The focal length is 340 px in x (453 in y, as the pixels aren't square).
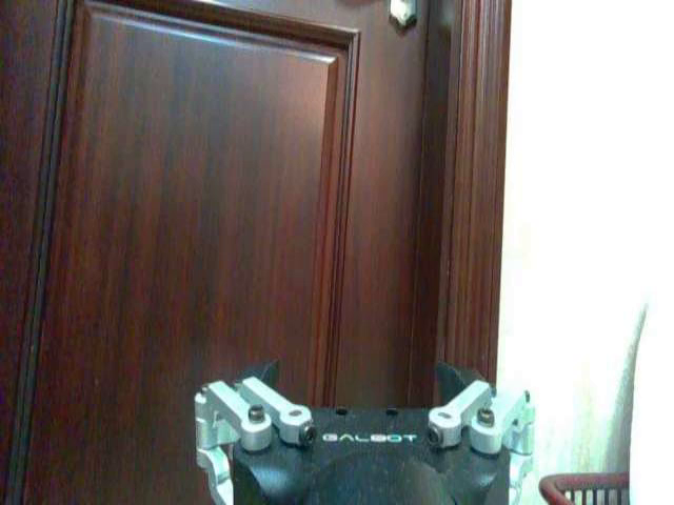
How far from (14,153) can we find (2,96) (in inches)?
2.42

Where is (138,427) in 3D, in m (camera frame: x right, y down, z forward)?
(-0.296, 0.189, 0.493)

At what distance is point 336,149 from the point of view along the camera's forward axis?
21.45 inches

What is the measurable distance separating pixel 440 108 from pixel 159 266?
1.472 feet

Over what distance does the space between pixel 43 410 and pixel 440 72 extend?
677 millimetres

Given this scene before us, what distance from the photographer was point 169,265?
0.506 meters

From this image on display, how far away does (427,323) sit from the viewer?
484 millimetres

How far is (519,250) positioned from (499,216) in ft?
0.177

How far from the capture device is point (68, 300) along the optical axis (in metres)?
0.486

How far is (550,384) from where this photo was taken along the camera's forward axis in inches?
17.93

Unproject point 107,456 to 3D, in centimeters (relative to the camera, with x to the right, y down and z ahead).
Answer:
(-33.6, 21.7, 48.6)

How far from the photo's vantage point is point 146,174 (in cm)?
50.6

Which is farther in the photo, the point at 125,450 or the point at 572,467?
the point at 125,450

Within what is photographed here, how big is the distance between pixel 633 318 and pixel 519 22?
350mm

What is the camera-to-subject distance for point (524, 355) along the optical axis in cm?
45.3

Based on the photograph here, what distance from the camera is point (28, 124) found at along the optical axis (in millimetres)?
483

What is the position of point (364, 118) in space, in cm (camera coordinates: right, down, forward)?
(3.6, -16.4, 54.9)

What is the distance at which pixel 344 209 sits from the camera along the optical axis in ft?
1.774

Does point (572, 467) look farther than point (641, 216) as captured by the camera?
No

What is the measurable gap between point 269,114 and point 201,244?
0.598ft
